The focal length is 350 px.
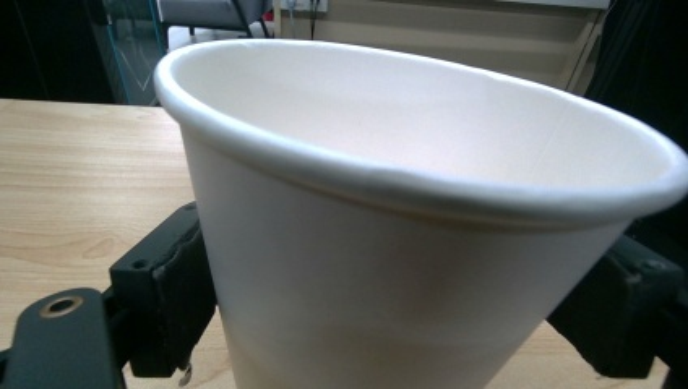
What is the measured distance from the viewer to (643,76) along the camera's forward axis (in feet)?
3.317

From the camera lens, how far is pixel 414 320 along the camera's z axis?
0.050 meters

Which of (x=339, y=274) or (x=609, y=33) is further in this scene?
(x=609, y=33)

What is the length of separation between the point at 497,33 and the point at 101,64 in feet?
4.792

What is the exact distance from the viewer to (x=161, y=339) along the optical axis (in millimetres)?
61

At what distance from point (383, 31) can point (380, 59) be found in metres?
1.359

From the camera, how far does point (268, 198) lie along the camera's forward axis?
45 mm

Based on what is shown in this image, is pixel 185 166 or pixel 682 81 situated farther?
pixel 682 81

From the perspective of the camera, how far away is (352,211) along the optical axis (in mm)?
41

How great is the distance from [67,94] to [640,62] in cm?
181.0

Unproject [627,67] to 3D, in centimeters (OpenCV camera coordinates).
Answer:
(82.9, -37.1, 102.0)

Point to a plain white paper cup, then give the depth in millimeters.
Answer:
(406,243), 42 millimeters

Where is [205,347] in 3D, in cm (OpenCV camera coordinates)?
(-5.4, 6.1, 13.8)

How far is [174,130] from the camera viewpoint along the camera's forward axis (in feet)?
0.959

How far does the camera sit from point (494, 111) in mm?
99

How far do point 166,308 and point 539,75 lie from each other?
1.694 metres

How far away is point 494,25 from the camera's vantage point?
1330mm
